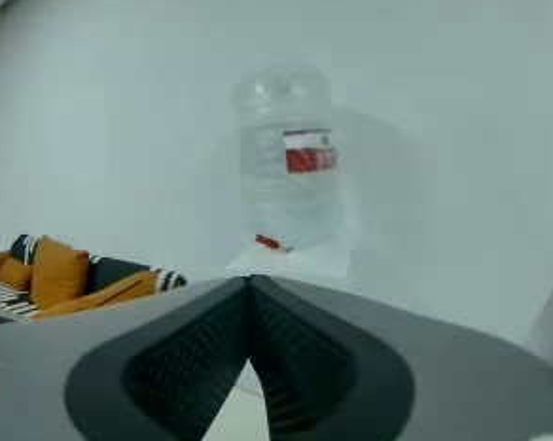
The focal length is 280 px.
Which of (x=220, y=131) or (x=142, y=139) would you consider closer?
(x=220, y=131)

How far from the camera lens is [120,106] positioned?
1178 millimetres

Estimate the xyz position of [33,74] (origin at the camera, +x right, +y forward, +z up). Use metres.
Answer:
(-1.732, 1.426, 0.920)

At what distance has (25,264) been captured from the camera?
159.8cm

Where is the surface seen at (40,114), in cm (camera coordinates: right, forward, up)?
(-156.1, 144.0, 60.7)

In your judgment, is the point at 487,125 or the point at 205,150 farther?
the point at 205,150

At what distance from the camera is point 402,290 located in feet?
3.01

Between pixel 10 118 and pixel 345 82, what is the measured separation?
96.76 inches

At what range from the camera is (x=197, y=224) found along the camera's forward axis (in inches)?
44.95

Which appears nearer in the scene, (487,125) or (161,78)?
(487,125)

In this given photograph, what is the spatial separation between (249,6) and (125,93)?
722 millimetres

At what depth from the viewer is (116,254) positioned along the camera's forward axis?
136.0 cm

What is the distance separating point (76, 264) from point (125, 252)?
0.27 m

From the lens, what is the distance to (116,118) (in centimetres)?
120.1

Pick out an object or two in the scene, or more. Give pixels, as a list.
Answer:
- water dispenser (294, 169)

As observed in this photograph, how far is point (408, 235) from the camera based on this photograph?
0.87 metres

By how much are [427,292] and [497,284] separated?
0.22m

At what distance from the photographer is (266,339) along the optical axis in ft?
0.36
